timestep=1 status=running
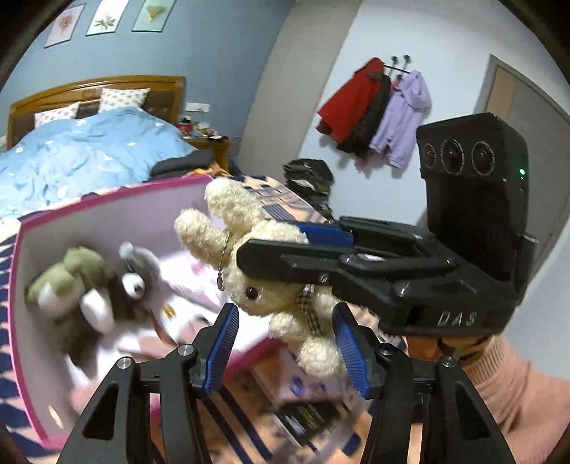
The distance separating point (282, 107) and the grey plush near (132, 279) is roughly 204.1 cm.
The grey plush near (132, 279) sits 18.0 cm from the camera.
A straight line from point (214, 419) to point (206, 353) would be 15.6 cm long.
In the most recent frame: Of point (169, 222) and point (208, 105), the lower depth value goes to point (169, 222).
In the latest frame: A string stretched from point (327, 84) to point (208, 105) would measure 113.9 cm.
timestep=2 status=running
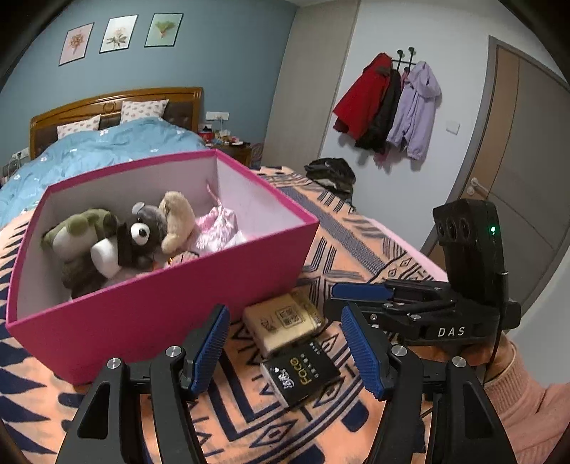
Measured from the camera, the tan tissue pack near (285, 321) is 20.7 cm away.
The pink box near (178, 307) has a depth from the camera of 14.6 cm.
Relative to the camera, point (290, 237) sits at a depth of 19.2 cm.
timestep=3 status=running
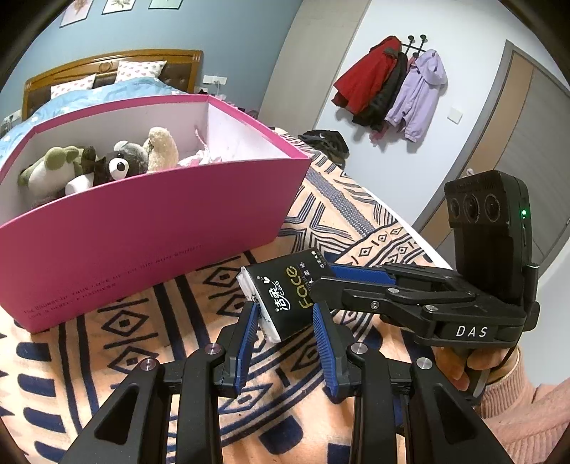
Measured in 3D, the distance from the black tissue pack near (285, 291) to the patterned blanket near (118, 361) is 13.4 cm.
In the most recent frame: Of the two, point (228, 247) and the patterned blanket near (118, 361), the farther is point (228, 247).
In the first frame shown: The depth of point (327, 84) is 137.2 cm.
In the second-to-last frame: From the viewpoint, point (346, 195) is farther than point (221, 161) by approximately 129.9 cm.
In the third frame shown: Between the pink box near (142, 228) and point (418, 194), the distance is 149.1 cm.
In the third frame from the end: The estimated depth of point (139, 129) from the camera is 101.1 cm.
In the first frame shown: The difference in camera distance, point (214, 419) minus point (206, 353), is 8.6 cm.
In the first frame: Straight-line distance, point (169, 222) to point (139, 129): 129.9 cm.
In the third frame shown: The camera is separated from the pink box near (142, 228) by 11.5 cm.
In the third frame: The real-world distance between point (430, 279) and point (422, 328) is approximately 7.4 cm.
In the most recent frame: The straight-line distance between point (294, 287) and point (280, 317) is 2.1 cm.
